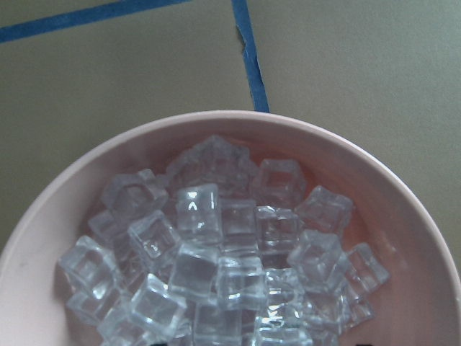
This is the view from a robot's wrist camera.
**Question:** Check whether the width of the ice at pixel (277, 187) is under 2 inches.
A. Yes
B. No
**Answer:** A.

